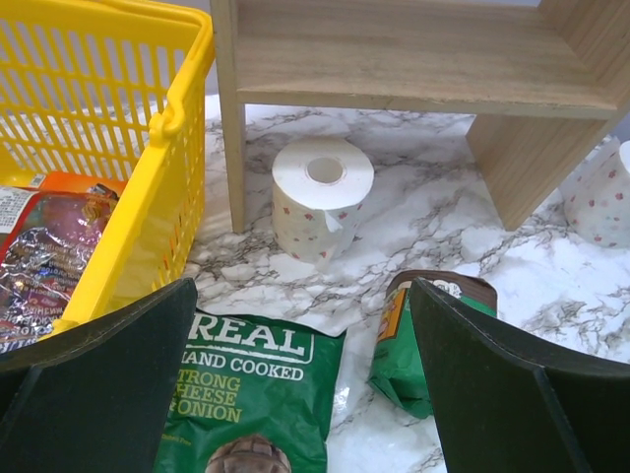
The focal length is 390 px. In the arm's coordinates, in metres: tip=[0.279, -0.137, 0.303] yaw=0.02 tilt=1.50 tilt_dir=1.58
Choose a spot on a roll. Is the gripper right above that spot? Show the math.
Roll: pixel (322, 174)
Where the gripper would land: (275, 419)
Gap right in the picture ≈ 0.033 m
Gap up in the picture ≈ 0.238 m
Picture right, in the arm's axes = (cos(yaw), sin(yaw)) = (cos(0.02), sin(0.02)) = (1.000, 0.020)
Picture up, in the arm's axes = (-sin(yaw), cos(yaw)) = (-0.020, 1.000)
Move = gap right × picture right + gap up × picture up = 0.033 × (1.000, 0.020) + 0.238 × (-0.020, 1.000) = (0.028, 0.239) m
New position = tip + move = (0.279, -0.137) + (0.028, 0.239) = (0.307, 0.102) m
Distance to move = √(0.028² + 0.239²) = 0.241 m
Lined up (within 0.02 m)? 0.241 ≥ 0.02, so no
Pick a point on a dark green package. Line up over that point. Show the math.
Dark green package: pixel (252, 401)
Where the gripper would land: (275, 419)
Gap right in the picture ≈ -0.023 m
Gap up in the picture ≈ 0.014 m
Picture right, in the arm's axes = (cos(yaw), sin(yaw)) = (cos(0.02), sin(0.02)) = (1.000, 0.020)
Picture up, in the arm's axes = (-sin(yaw), cos(yaw)) = (-0.020, 1.000)
Move = gap right × picture right + gap up × picture up = -0.023 × (1.000, 0.020) + 0.014 × (-0.020, 1.000) = (-0.023, 0.014) m
New position = tip + move = (0.279, -0.137) + (-0.023, 0.014) = (0.256, -0.123) m
Distance to move = √((-0.023)² + 0.014²) = 0.027 m
Lined up before the move (within 0.02 m)? 0.027 ≥ 0.02, so no
